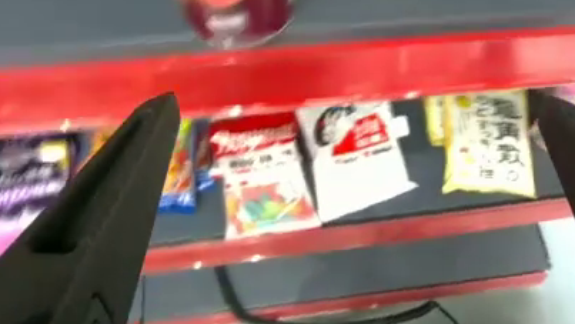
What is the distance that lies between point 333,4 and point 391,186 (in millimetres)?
415

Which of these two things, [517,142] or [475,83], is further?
[517,142]

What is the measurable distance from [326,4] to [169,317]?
2.834 feet

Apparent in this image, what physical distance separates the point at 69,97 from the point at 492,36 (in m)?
0.243

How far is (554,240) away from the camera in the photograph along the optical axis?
1.119m

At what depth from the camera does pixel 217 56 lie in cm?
25.8

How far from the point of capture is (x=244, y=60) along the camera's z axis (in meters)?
0.258

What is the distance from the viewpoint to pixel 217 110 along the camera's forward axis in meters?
0.282

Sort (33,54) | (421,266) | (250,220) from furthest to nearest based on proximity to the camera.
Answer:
(421,266)
(250,220)
(33,54)

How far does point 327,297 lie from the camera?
0.990 metres

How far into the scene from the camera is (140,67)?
26.0cm

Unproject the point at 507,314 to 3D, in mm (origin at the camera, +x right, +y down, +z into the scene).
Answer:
(513, 356, 1067)

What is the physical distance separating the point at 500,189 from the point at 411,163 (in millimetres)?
127

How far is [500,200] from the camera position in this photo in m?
0.640

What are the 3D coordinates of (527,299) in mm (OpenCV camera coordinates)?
(568, 324, 1077)

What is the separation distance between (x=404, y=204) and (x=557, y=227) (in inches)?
28.28

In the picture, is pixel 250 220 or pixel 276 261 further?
pixel 276 261

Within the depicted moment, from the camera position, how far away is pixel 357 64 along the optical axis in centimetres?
26.3

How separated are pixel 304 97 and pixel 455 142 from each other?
0.440m

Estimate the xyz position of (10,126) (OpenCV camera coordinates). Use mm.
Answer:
(-159, -21, 283)

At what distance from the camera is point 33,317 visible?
7.2 cm

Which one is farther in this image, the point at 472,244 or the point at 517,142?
the point at 472,244

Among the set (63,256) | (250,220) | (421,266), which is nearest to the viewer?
(63,256)
